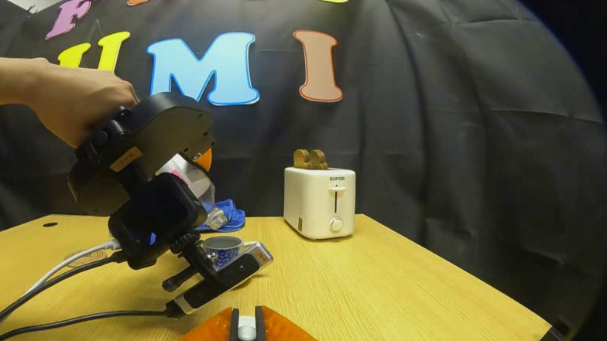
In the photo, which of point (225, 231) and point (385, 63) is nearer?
point (225, 231)

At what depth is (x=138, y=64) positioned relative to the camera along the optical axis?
0.586 metres

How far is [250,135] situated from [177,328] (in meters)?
0.600

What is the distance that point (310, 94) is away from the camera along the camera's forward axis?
0.756 metres

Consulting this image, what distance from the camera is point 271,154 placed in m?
0.721

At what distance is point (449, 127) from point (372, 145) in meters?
0.276

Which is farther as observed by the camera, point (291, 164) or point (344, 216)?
point (291, 164)

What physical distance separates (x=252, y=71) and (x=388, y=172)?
1.809 feet

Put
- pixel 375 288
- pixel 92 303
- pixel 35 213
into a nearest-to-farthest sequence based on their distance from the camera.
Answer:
pixel 92 303, pixel 375 288, pixel 35 213

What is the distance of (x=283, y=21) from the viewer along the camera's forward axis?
2.370ft

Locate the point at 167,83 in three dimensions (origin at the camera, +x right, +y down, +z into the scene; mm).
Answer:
(-380, -310, 617)

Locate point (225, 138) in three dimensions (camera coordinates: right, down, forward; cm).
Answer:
(-21.7, -11.0, 67.8)

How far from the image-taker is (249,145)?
0.700m

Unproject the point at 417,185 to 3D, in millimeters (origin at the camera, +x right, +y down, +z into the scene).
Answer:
(369, 40, 737)

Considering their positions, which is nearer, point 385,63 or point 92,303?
point 92,303

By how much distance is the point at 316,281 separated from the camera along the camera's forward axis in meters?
0.325

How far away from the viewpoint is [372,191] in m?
0.804

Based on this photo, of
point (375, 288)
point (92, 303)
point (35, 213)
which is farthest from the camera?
point (35, 213)

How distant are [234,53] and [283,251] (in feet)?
2.154

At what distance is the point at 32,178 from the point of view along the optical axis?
484 mm

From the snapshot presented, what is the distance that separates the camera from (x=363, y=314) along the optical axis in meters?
0.238

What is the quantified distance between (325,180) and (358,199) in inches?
13.89

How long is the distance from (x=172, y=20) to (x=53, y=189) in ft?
2.657
